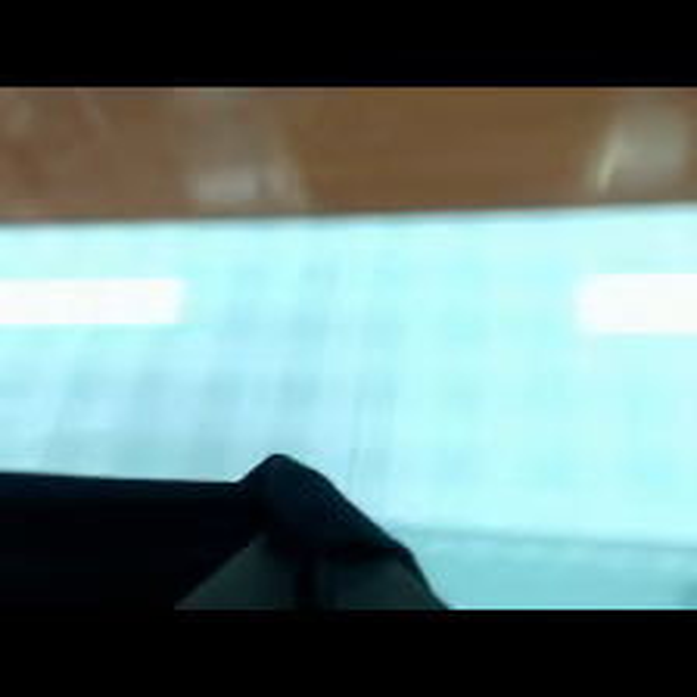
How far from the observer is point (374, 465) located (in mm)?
625

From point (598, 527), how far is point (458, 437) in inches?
5.19

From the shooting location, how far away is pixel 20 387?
739 mm

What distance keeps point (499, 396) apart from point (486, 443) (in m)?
0.05

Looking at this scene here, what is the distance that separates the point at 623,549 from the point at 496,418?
0.474 feet

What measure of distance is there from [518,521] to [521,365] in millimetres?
146

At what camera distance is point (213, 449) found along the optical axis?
664 millimetres

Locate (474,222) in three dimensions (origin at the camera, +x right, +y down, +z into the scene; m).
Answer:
(0.174, -0.167, 0.721)

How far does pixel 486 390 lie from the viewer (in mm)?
637

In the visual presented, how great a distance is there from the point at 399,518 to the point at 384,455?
5.8 cm

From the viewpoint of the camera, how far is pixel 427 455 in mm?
617

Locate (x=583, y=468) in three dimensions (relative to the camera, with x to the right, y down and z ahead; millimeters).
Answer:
(229, 66, 582)

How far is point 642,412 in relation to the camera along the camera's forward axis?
59.5 cm

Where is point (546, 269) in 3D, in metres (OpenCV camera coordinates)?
(0.232, -0.113, 0.680)

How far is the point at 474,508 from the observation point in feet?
1.92

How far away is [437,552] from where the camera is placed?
1.889 ft

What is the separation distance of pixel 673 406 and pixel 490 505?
174 millimetres

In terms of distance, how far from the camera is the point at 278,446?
65.1 cm
